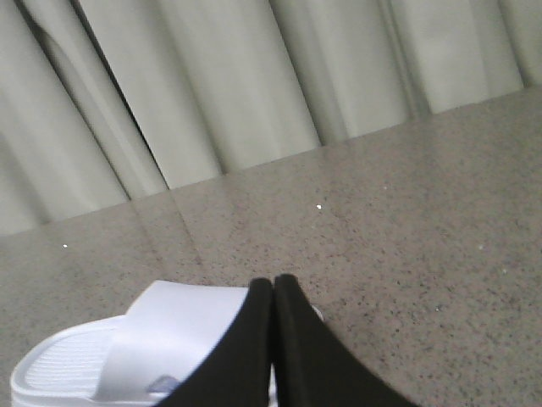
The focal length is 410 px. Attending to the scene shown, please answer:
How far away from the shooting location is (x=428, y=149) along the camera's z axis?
0.500m

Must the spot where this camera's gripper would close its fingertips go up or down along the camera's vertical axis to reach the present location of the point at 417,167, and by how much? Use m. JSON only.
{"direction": "up", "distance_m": 0.062}

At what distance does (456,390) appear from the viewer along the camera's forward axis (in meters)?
0.218

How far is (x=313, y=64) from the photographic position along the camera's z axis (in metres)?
0.602

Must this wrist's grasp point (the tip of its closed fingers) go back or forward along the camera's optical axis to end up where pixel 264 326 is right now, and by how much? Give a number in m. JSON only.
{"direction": "back", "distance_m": 0.031}

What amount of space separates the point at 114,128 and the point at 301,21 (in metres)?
0.327

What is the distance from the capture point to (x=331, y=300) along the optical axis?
31.2 centimetres

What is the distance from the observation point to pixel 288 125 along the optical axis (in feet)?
2.054

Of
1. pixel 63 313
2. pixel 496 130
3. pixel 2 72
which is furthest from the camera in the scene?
pixel 2 72

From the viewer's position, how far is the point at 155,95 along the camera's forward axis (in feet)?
2.059

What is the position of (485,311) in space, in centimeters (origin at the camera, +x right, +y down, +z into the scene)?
(12.9, 7.1, 25.6)

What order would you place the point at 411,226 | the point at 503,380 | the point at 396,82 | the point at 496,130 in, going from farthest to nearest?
the point at 396,82 > the point at 496,130 > the point at 411,226 > the point at 503,380

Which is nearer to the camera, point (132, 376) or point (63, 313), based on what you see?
point (132, 376)

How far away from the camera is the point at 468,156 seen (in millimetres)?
449

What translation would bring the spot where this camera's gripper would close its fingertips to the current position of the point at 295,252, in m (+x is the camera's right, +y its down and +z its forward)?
(0.020, 0.022, 0.271)

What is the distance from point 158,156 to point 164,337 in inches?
17.95

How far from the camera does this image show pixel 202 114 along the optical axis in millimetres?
658

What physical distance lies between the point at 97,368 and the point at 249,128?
16.76 inches

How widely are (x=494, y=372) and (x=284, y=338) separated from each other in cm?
18.9

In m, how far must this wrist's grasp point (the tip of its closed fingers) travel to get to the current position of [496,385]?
0.162

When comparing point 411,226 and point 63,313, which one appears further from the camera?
point 63,313

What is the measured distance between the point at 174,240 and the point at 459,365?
1.168 feet

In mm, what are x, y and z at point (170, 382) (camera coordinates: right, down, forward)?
(-60, 108, 240)

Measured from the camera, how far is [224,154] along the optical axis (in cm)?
67.7

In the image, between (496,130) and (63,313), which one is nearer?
(63,313)

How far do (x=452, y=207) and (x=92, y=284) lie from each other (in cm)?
38.6

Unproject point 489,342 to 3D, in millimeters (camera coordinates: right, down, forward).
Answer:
(122, 83, 237)
